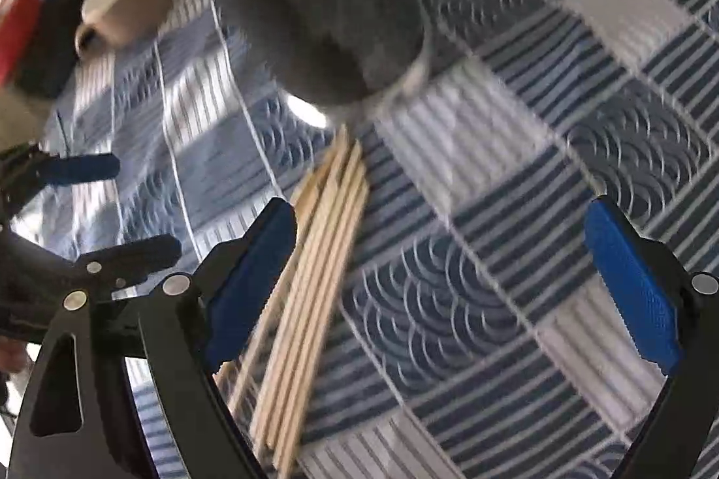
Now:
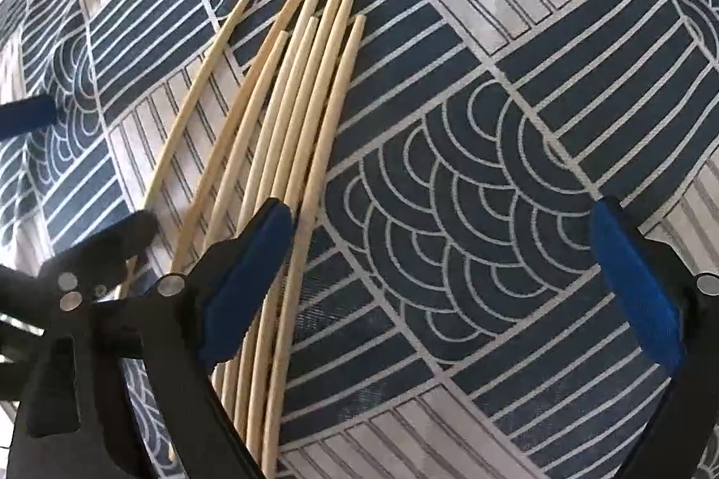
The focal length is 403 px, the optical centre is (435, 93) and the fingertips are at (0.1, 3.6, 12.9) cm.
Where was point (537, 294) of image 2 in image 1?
[466, 359]
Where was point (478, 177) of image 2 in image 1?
[433, 288]
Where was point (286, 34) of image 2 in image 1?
[319, 191]
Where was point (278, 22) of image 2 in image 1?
[313, 181]
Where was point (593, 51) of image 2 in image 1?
[515, 207]
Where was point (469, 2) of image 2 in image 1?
[434, 177]
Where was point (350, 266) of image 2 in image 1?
[353, 334]
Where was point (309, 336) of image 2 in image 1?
[324, 374]
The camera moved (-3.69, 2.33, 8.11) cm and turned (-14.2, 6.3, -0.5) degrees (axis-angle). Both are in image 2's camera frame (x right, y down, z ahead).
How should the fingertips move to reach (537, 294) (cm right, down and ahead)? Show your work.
Same point in image 1: (466, 359)
Lens distortion: large, but it has little effect on this depth
Corrected for the turn = (466, 359) rotated by (14.2, -6.3, 0.5) degrees = (419, 233)
Parallax in x = 419 − 537 = -118 px
Pixels from centre = 419 − 435 = -16 px
Depth = (focal length × move right − pixels from centre × move ahead) / parallax = (403 × (-3.69) − (-16) × 8.11) / (-118) = (-1487.07 − (-129.76)) / (-118) = -1357.31 / (-118) = 11.5 cm
Right of the camera ≈ 3.3 cm
Down from the camera ≈ 6.5 cm
From the fingertips = (right, down, depth) − fingertips = (3.3, 6.5, 11.5) − (0.1, 3.6, 12.9) = (3.2, 2.9, -1.4) cm
Would the fingertips close on that exact spot? no
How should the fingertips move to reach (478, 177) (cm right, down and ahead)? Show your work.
Same point in image 1: (433, 288)
Lens distortion: large, but it has little effect on this depth
Corrected for the turn = (433, 288) rotated by (14.2, -6.3, 0.5) degrees = (389, 176)
Parallax in x = 389 − 478 = -89 px
Pixels from centre = 389 − 435 = -46 px
Depth = (focal length × move right − pixels from centre × move ahead) / parallax = (403 × (-3.69) − (-46) × 8.11) / (-89) = (-1487.07 − (-373.06)) / (-89) = -1114.01 / (-89) = 12.5 cm
Right of the camera = (x − centre x) × depth / focal length = (478 − 435) × 12.5 / 403 = 1.3 cm
Down from the camera = (y − centre y) × depth / focal length = (177 − 93) × 12.5 / 403 = 2.6 cm
From the fingertips = (right, down, depth) − fingertips = (1.3, 2.6, 12.5) − (0.1, 3.6, 12.9) = (1.2, -1.0, -0.4) cm
Would the fingertips close on that exact spot? maybe
